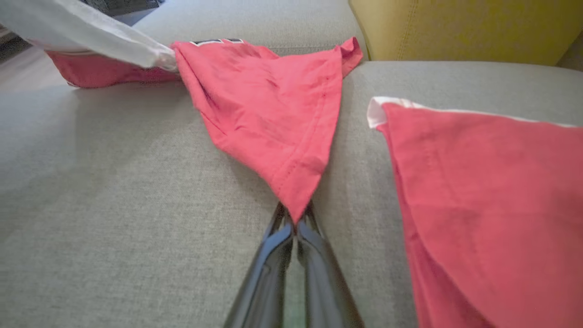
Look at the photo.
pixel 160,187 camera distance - 0.135 m
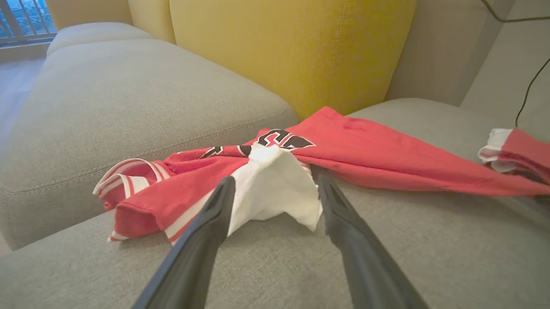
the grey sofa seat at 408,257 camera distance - 0.154 m
